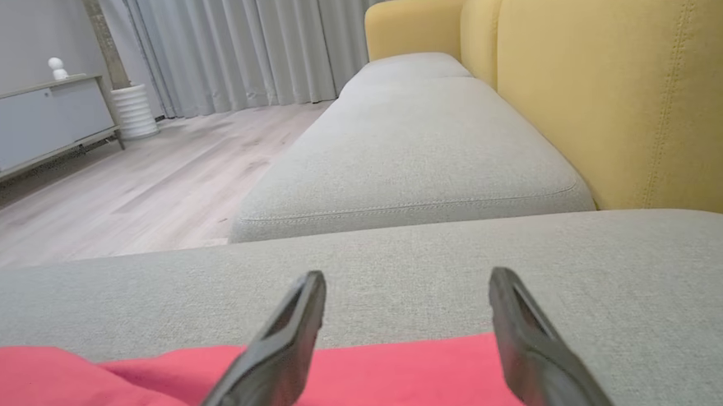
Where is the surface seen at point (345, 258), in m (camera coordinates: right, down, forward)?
(-0.015, 0.050, 0.367)

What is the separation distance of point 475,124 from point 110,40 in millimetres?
3175

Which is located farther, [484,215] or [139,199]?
[139,199]

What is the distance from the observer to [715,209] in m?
0.463

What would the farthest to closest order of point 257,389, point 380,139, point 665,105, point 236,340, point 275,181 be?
point 380,139
point 275,181
point 665,105
point 236,340
point 257,389

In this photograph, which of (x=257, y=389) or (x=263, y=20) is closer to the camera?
(x=257, y=389)

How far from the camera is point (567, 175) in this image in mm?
580

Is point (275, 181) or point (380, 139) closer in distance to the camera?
point (275, 181)

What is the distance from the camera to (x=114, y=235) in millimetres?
1551

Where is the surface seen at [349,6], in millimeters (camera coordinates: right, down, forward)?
(-89, -1561, 3430)

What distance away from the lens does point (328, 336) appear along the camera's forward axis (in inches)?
10.37

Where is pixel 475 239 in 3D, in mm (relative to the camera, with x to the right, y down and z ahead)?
(107, 34, 372)

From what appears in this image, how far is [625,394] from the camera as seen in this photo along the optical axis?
0.621 feet

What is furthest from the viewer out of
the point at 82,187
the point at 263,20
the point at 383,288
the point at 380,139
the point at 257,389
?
the point at 263,20

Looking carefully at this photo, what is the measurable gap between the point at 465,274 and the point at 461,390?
132 millimetres

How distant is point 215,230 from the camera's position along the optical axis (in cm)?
143.4

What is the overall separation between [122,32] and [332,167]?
3715mm

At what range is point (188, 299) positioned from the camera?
337 mm

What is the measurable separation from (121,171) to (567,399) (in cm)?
272.0

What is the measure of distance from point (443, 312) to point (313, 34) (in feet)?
11.800

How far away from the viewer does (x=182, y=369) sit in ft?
0.749

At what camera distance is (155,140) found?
3.086 metres

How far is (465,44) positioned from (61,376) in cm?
234.3
